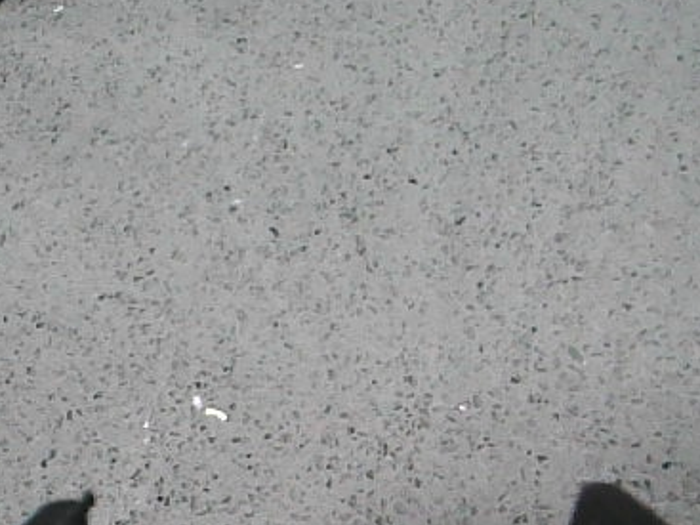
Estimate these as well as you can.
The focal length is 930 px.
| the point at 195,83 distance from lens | 13.8 inches. |
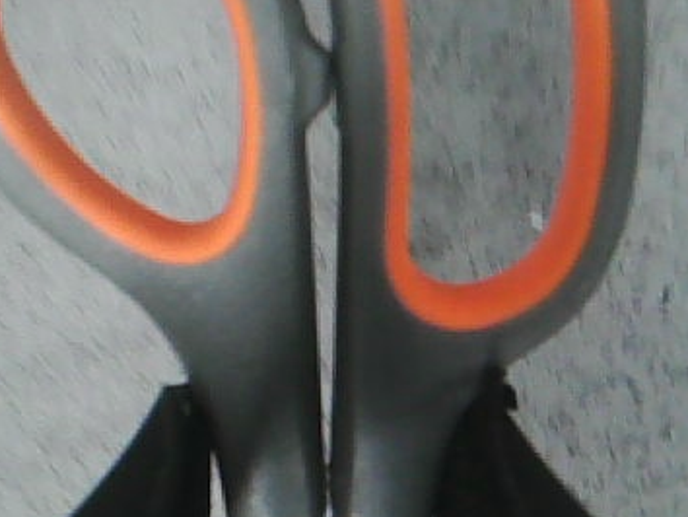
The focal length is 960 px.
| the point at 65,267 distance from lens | 13.8 inches. |
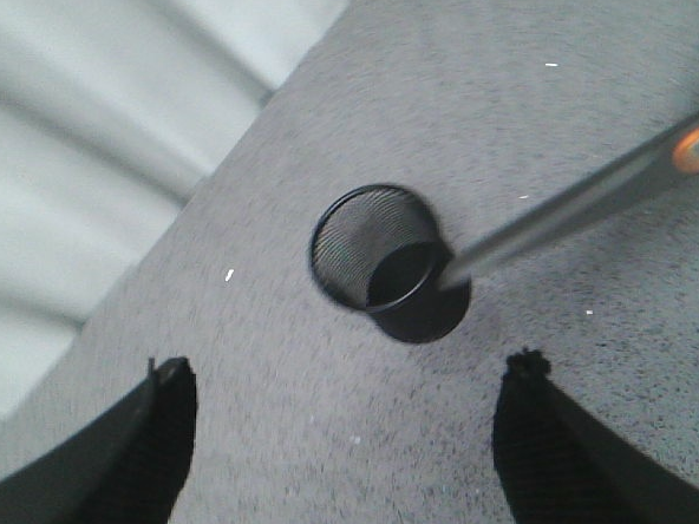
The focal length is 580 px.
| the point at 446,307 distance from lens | 15.8 inches. |
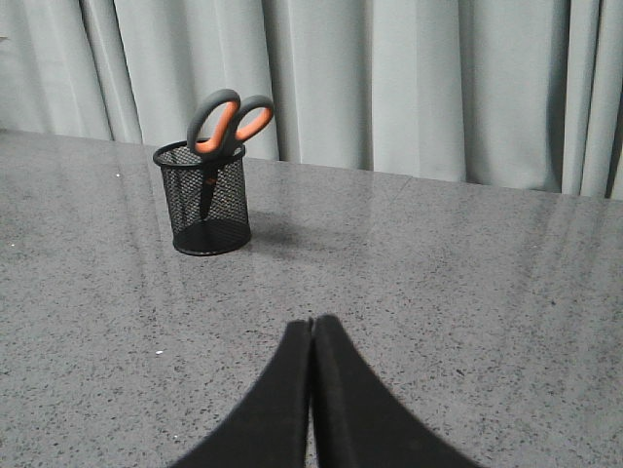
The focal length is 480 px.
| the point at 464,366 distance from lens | 12.9 inches. |
